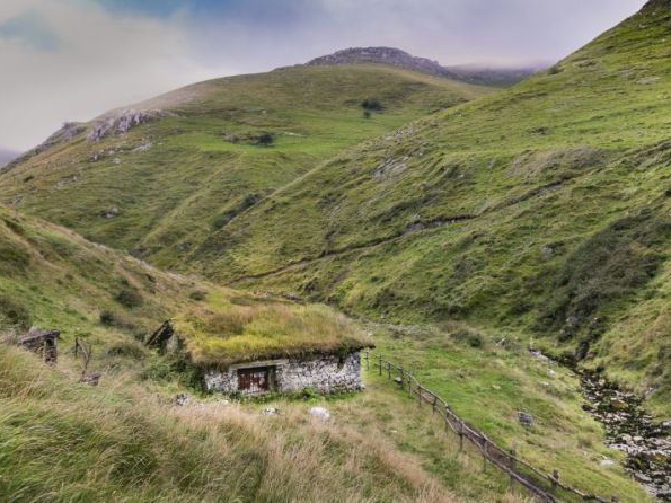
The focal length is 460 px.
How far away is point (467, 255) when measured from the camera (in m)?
45.3

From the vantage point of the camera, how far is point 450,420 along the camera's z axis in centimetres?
1949

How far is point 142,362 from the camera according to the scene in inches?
787

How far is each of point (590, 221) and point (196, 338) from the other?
114 ft

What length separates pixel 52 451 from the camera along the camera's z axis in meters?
4.60

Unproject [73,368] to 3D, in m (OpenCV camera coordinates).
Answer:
(-6.91, 3.08, 11.95)

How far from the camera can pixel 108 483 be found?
4594 mm

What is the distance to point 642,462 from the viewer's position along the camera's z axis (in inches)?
700

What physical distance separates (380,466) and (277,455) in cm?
345

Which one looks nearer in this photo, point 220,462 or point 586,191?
point 220,462

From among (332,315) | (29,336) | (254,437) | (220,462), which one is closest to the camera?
(220,462)

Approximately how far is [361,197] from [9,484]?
233 feet

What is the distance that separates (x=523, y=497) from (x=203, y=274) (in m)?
68.4

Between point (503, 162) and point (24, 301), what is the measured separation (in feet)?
170

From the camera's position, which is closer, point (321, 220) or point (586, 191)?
point (586, 191)

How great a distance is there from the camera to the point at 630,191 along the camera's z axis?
131ft

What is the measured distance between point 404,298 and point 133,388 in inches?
1531

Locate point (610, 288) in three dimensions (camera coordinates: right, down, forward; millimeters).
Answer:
(18012, 2406, 30896)

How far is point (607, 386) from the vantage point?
24650 mm

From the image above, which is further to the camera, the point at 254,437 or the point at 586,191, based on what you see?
the point at 586,191

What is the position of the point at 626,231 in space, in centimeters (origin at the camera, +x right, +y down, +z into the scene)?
(2141, -145, 3477)

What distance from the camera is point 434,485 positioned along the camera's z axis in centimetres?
934

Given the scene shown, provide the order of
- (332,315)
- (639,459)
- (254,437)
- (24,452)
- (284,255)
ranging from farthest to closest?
(284,255), (332,315), (639,459), (254,437), (24,452)
